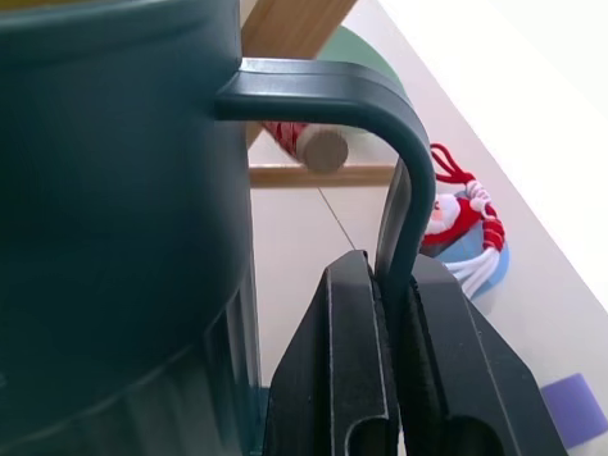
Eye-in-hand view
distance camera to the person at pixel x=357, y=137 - Not in the image.
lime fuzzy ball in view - NO.
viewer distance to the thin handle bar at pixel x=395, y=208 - 3 inches.
